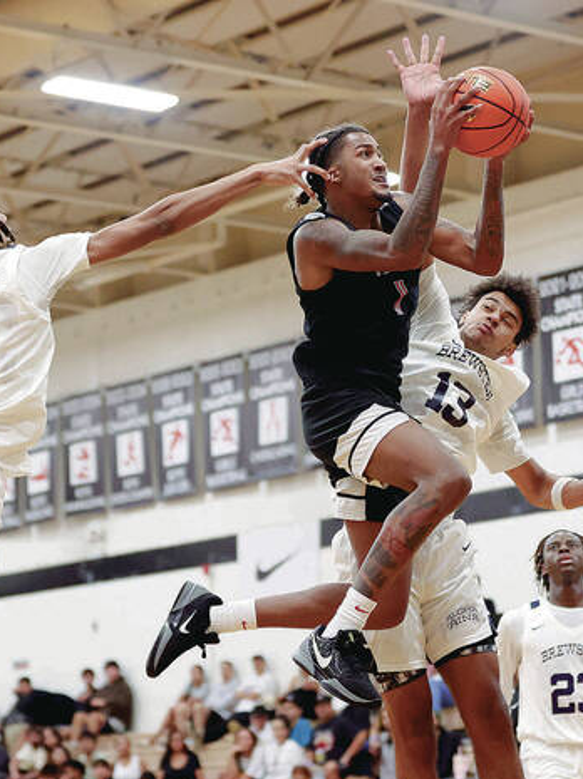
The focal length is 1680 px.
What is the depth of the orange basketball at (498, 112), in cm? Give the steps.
Opposite edges: (493, 67), (493, 158)
True span ≈ 32.5 cm
Apparent span = 158 - 67 = 91 px
Depth = focal length × true span / apparent span = 1680 × 32.5 / 91 = 600.0 cm
